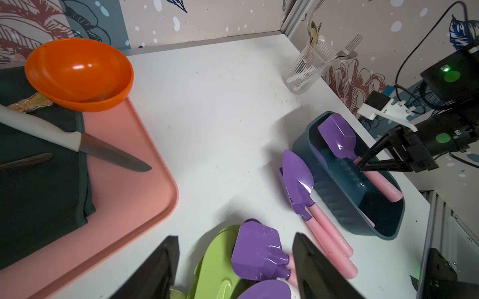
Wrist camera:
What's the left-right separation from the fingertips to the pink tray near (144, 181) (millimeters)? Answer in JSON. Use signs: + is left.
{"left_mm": 135}
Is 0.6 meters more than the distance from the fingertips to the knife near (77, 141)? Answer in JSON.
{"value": true}
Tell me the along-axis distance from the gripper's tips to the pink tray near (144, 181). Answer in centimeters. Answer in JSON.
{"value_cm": 13.7}
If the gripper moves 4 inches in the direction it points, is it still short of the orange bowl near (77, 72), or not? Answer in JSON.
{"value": true}
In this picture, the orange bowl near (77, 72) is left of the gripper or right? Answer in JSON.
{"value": "left"}
